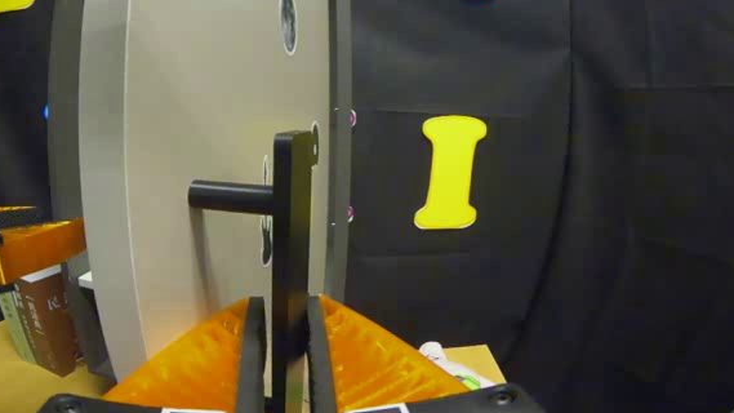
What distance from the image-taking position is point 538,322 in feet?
3.602

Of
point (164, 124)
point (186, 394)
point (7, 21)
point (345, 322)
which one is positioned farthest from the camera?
point (7, 21)

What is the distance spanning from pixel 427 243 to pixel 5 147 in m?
1.078

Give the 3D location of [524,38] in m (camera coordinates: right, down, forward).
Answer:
(0.404, -0.427, 0.882)

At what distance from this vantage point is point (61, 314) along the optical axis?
54.2cm

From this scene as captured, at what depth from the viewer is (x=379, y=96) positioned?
871mm

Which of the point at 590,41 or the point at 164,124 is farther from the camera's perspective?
the point at 590,41

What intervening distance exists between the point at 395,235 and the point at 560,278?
491 millimetres

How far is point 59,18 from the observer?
1.076 ft

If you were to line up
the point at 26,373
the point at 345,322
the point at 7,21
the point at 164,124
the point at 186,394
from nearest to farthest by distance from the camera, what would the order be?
the point at 186,394
the point at 164,124
the point at 345,322
the point at 26,373
the point at 7,21

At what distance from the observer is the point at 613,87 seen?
0.823 meters

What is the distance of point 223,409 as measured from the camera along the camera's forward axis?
0.076m

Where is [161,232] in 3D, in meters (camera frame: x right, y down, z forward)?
(-0.056, 0.011, 0.105)

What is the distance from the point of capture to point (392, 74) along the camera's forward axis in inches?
33.90

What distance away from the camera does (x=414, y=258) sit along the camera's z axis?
100.0 centimetres

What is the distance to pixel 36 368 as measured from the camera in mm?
528

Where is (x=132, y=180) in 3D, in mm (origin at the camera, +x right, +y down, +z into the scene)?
(-57, -5, 89)

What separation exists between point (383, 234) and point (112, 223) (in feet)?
2.912

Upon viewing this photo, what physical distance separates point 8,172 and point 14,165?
0.031 meters

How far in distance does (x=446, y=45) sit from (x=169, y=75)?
0.876 meters

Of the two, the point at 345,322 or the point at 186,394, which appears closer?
the point at 186,394

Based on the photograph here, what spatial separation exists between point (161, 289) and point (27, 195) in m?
0.999

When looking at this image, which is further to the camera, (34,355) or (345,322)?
(34,355)
